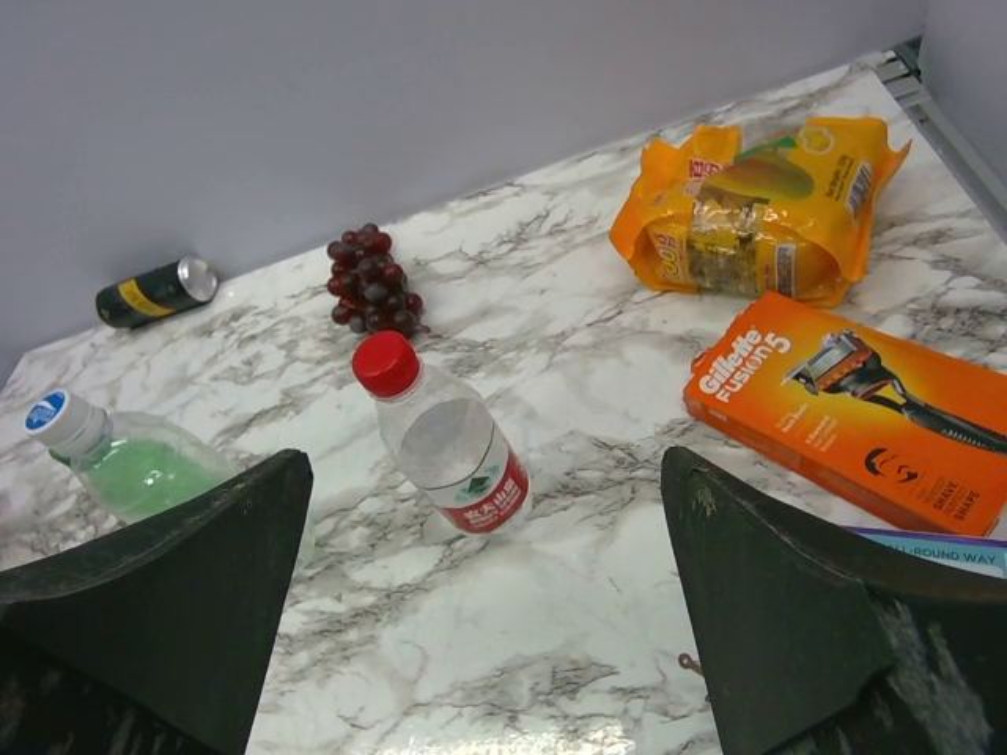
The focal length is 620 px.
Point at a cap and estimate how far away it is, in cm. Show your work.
Pixel: (386, 362)
Edges: (364, 342), (409, 387)
Span in the image = sqrt((409 - 364)^2 + (387 - 342)^2) = 64 px
True span: about 3.3 cm
Distance = focal length * true span / span in the image = 620 * 3.3 / 64 = 32.0 cm
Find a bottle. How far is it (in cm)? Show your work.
Pixel: (442, 436)
Edges: (395, 460), (485, 405)
Span in the image = sqrt((485 - 395)^2 + (460 - 405)^2) = 105 px
True span: about 6.0 cm
Distance = focal length * true span / span in the image = 620 * 6.0 / 105 = 35.4 cm
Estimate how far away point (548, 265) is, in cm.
56.5
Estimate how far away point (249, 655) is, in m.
0.113
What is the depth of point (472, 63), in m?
0.573
